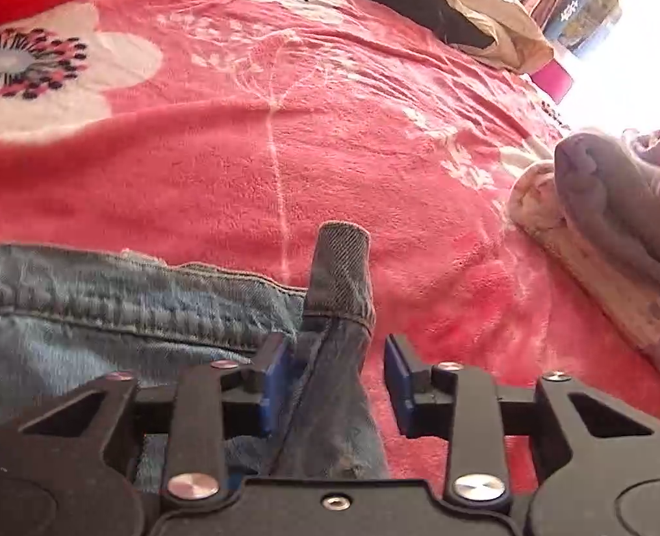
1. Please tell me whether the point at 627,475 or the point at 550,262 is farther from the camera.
point at 550,262
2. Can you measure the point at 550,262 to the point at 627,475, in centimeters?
35.9
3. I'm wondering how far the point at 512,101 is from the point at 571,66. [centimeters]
132.3
